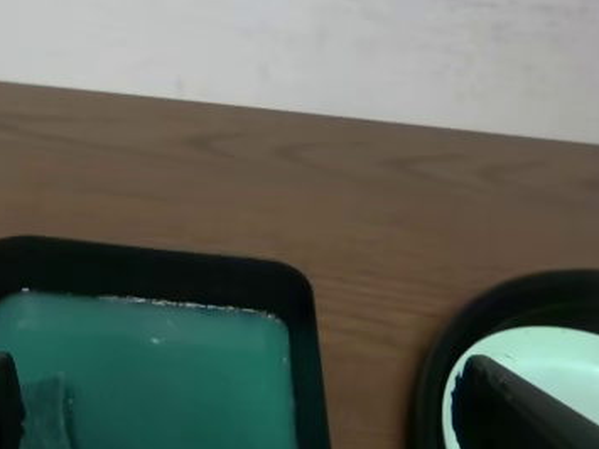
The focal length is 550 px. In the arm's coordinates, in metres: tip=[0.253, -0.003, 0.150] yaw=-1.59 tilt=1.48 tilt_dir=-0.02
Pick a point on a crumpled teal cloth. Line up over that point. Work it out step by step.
Crumpled teal cloth: pixel (54, 424)
Where the gripper would land: below the picture
Error right in the picture: about -0.065 m
Error up in the picture: about 0.086 m
Picture right, in the arm's axes = (cos(yaw), sin(yaw)) = (cos(-1.59), sin(-1.59)) = (-0.019, -1.000)
Picture up, in the arm's axes = (-sin(yaw), cos(yaw)) = (1.000, -0.019)
Move = error right * picture right + error up * picture up = -0.065 * (-0.019, -1.000) + 0.086 * (1.000, -0.019) = (0.087, 0.063) m
Goal = tip + move = (0.253, -0.003) + (0.087, 0.063) = (0.340, 0.060) m
Length of the move = sqrt(0.087^2 + 0.063^2) = 0.107 m
Lined up already (within 0.02 m)? 0.107 >= 0.02, so no
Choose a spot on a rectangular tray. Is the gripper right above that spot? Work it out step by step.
Rectangular tray: pixel (142, 265)
Where the gripper would land: below the picture
Error right in the picture: about -0.042 m
Error up in the picture: about 0.182 m
Picture right, in the arm's axes = (cos(yaw), sin(yaw)) = (cos(-1.59), sin(-1.59)) = (-0.019, -1.000)
Picture up, in the arm's axes = (-sin(yaw), cos(yaw)) = (1.000, -0.019)
Move = error right * picture right + error up * picture up = -0.042 * (-0.019, -1.000) + 0.182 * (1.000, -0.019) = (0.183, 0.039) m
Goal = tip + move = (0.253, -0.003) + (0.183, 0.039) = (0.436, 0.036) m
Length of the move = sqrt(0.183^2 + 0.039^2) = 0.187 m
Lined up (within 0.02 m)? 0.187 >= 0.02, so no
